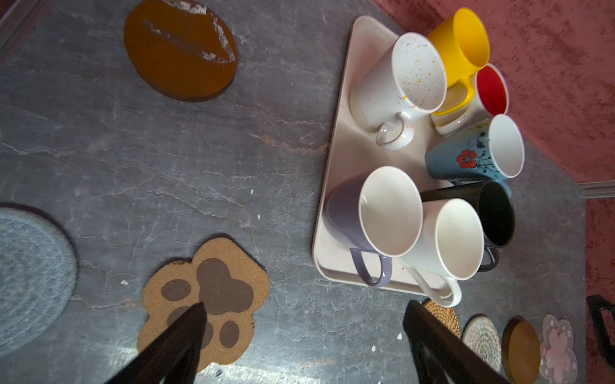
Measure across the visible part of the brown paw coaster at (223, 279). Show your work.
Physical span ≈ 10.8 cm
Opposite edges: (147, 283), (252, 316)
Span in the image = sqrt((252 - 147)^2 + (316 - 283)^2) = 110 px
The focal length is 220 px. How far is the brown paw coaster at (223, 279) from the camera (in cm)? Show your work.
Depth = focal length * physical span / span in the image = 220 * 10.8 / 110 = 21.6 cm
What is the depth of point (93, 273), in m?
0.196
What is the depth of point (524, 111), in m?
0.502
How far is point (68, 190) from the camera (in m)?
0.195
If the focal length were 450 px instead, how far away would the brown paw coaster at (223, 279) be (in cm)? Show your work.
Depth = focal length * physical span / span in the image = 450 * 10.8 / 110 = 44.2 cm
